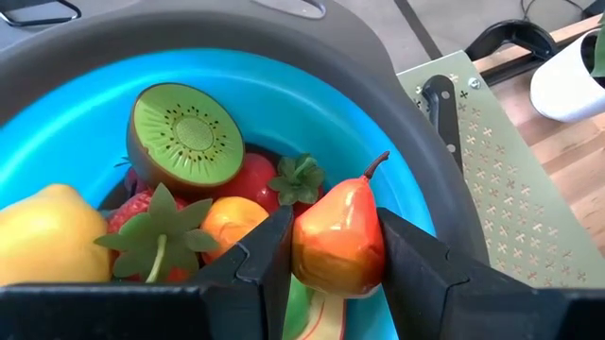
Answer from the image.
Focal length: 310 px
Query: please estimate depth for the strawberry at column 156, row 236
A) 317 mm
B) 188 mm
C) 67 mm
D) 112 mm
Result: D
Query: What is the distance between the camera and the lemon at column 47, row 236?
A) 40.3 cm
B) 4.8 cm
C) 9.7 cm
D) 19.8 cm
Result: C
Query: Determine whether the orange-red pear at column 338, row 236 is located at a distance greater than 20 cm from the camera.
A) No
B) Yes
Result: A
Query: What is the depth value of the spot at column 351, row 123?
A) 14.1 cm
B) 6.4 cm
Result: A
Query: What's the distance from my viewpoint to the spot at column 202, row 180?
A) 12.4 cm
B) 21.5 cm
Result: A
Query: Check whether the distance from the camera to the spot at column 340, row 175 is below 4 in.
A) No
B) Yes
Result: A
